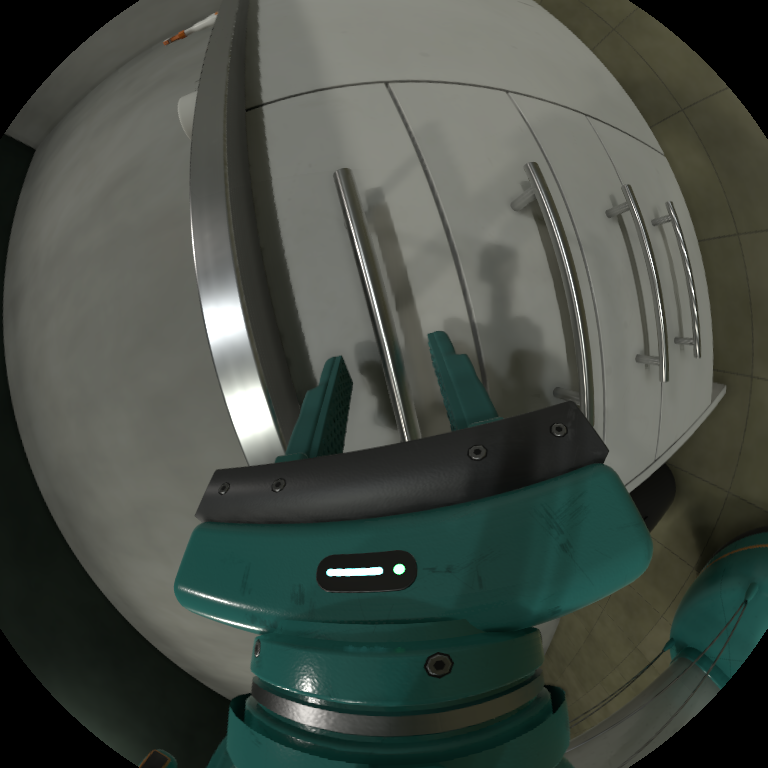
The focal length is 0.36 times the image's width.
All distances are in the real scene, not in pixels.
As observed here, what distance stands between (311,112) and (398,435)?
0.282 meters

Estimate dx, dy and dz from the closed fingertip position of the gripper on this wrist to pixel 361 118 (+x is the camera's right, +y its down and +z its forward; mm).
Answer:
(-21, -207, -1)

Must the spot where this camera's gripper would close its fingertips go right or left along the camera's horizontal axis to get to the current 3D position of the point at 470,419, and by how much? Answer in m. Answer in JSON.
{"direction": "right", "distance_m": 0.025}

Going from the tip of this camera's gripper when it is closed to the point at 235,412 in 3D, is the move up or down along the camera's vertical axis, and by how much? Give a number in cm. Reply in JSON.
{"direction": "down", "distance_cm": 3.0}

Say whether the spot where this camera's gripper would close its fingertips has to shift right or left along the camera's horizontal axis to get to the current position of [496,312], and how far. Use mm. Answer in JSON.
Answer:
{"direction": "right", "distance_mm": 81}

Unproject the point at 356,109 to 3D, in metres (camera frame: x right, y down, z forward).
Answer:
(-0.023, -0.234, 0.149)

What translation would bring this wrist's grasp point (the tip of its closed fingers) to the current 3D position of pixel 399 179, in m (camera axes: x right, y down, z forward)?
(0.009, -0.138, 0.013)

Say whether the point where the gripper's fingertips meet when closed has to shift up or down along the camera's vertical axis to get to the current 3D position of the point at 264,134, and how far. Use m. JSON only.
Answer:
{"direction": "up", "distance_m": 0.194}

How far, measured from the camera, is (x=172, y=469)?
68.3 cm

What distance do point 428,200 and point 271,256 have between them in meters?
0.121

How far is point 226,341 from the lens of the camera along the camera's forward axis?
5.28 inches

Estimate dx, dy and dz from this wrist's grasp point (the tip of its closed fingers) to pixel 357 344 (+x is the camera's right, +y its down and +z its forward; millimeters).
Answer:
(-20, -13, 29)

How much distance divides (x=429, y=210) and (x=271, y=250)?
4.60 inches

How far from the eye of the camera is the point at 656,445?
0.774 ft

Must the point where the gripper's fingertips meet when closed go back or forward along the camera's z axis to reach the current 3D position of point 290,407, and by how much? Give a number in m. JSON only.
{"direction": "forward", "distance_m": 0.023}

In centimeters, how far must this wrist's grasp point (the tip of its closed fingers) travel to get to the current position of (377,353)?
3.3

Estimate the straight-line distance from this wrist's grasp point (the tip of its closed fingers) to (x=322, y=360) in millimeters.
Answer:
52

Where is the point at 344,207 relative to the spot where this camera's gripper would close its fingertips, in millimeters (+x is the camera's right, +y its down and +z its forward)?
(-24, -83, -25)

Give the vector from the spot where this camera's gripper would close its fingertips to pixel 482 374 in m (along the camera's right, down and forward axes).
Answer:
(0.072, 0.007, 0.047)

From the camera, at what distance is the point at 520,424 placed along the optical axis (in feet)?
0.197
